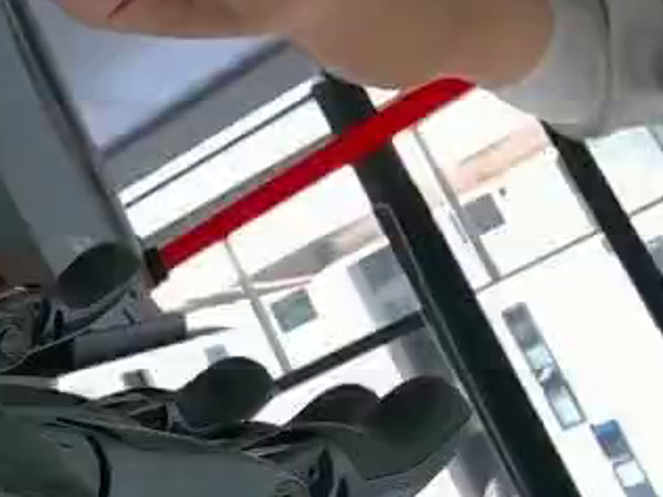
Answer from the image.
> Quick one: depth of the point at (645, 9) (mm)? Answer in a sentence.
The point at (645, 9) has a depth from the camera of 742 mm.
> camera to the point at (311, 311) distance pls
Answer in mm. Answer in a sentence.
Looking through the camera, the point at (311, 311) is about 3866 mm away.
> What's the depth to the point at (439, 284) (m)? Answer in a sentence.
The camera is separated from the point at (439, 284) by 3.565 m.
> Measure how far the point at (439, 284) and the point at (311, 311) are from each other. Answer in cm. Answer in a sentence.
The distance from the point at (439, 284) to the point at (311, 311) is 59.3 cm.
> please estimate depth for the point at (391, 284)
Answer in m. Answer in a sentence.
The point at (391, 284) has a depth from the camera of 3.751 m.
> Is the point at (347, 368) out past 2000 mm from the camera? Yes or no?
yes
